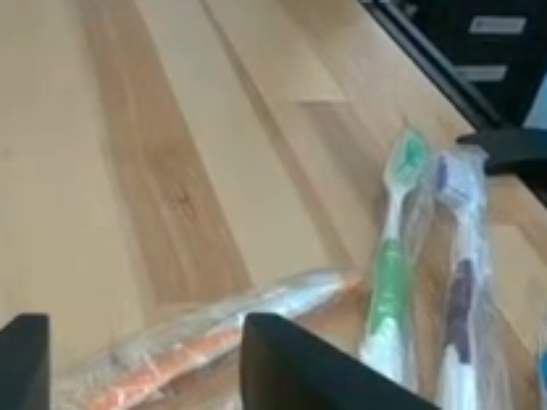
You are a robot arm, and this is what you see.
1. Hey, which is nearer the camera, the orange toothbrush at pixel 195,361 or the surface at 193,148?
The orange toothbrush at pixel 195,361, I think.
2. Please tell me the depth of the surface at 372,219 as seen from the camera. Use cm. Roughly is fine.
I'd say 36 centimetres.
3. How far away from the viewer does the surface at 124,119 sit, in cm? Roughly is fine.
It's 39 centimetres away.
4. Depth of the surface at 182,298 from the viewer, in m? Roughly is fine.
About 0.30 metres from the camera.
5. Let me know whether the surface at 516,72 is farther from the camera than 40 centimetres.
Yes
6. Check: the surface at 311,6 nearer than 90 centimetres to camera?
Yes
